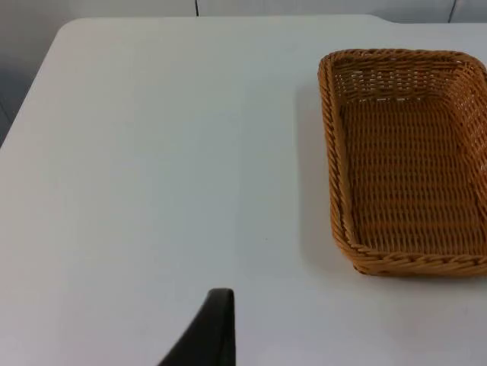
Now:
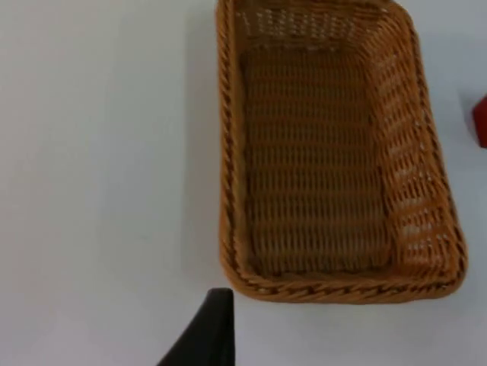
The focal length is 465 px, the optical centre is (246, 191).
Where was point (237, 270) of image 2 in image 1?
[347, 242]
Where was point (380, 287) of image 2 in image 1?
[476, 260]
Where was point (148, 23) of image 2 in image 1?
[266, 95]
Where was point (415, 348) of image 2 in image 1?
out of view
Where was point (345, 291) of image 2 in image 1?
[443, 262]
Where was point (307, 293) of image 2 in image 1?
[408, 261]
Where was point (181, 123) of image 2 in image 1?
[295, 159]
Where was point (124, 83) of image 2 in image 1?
[250, 135]
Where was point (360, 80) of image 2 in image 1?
[445, 118]
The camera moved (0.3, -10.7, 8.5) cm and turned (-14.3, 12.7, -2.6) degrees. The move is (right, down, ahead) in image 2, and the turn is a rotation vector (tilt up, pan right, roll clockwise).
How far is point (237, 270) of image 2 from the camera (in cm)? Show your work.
In image 1: (347, 242)
Lens distortion: small
Without the rotation = (347, 242) rotated by (14.3, -12.7, 2.6) degrees = (242, 127)
Disparity in y = 127 - 270 = -143 px
Pixels from centre = 127 - 191 = -64 px
Depth = (focal length * move down - pixels from centre * move ahead) / disparity = (465 * (-10.7) - (-64) * 8.5) / (-143) = (-4975.5 - (-544)) / (-143) = -4431.5 / (-143) = 31.0 cm
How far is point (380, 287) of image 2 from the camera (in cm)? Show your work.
In image 1: (476, 260)
Lens distortion: small
Without the rotation = (476, 260) rotated by (14.3, -12.7, 2.6) degrees = (357, 149)
Disparity in y = 149 - 287 = -138 px
Pixels from centre = 149 - 191 = -42 px
Depth = (focal length * move down - pixels from centre * move ahead) / disparity = (465 * (-10.7) - (-42) * 8.5) / (-138) = (-4975.5 - (-357)) / (-138) = -4618.5 / (-138) = 33.5 cm
